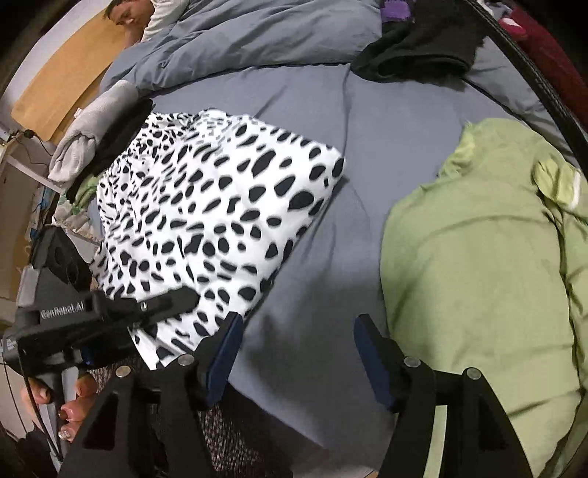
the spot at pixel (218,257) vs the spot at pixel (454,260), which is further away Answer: The spot at pixel (218,257) is the more distant one.
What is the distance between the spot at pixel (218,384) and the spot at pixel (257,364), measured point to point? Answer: It's about 4.7 inches.
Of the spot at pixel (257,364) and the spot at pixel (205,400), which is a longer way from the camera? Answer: The spot at pixel (257,364), by depth.
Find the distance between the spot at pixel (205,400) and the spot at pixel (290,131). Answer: About 10.1 inches apart.
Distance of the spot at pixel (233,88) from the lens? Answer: Maybe 11.1 inches.
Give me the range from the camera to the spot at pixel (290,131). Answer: Roughly 9.1 inches.
